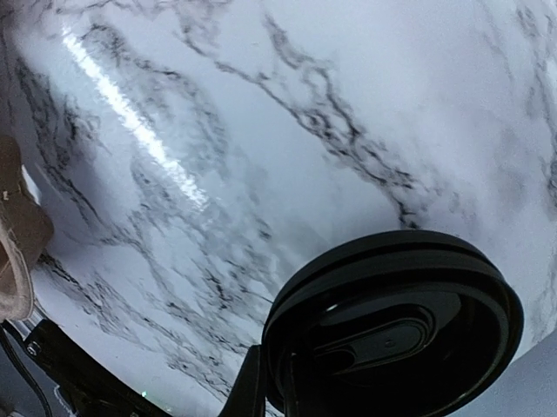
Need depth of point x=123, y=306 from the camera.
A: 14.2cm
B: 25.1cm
A
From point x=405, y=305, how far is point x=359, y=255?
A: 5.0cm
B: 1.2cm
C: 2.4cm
C
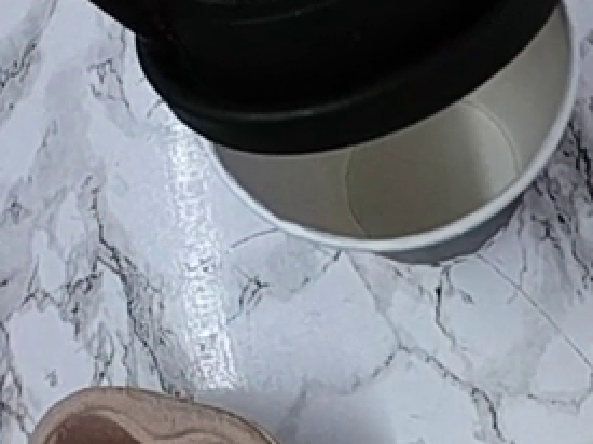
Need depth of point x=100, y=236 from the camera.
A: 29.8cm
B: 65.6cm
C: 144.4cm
A
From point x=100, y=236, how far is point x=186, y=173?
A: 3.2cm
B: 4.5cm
B
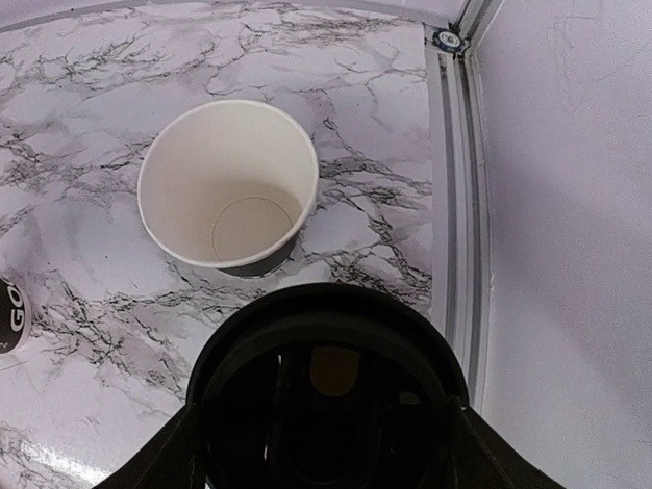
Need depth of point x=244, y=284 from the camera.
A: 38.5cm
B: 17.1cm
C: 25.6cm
C
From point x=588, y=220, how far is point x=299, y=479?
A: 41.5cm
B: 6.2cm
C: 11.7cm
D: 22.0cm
D
